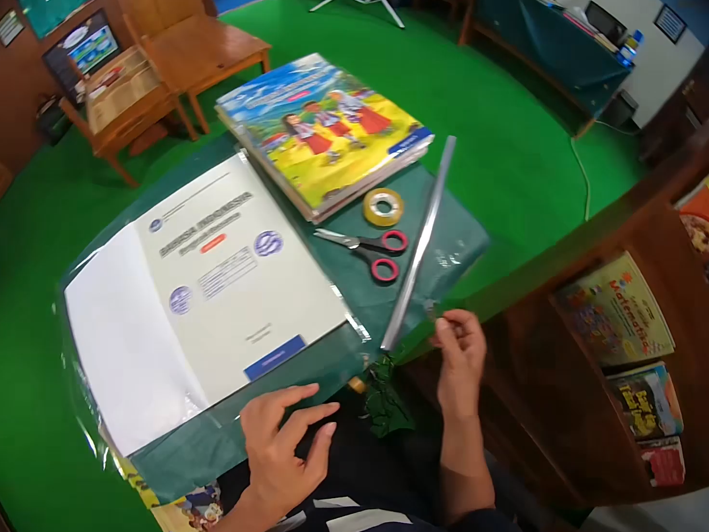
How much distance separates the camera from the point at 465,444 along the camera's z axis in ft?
0.979

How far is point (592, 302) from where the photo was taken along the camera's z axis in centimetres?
40.0

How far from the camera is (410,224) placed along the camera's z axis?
1.232 feet

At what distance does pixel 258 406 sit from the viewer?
0.250 metres

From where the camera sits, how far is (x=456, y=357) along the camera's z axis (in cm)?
31.3

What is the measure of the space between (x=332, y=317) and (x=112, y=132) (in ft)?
4.179

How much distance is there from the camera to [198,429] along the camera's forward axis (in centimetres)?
28.2

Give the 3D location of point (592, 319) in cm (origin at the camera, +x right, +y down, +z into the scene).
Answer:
(44.4, 9.3, 41.2)

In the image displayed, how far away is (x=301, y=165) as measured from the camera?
1.179 ft

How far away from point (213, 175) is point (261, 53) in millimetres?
1128

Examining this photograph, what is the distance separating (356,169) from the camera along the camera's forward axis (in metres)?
0.359

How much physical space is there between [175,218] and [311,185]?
7.92 inches

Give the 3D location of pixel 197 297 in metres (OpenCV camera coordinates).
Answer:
(-0.192, 0.038, 0.326)

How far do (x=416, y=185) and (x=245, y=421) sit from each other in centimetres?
36.4

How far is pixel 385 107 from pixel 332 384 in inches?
15.20

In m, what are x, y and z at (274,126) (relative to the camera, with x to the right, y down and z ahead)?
(-0.113, -0.203, 0.385)

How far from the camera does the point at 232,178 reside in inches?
15.09
